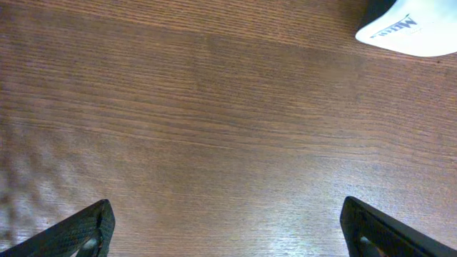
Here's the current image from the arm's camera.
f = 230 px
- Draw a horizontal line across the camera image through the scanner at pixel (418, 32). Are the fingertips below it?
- Yes.
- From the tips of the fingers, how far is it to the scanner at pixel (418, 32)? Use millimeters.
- 207 millimeters.
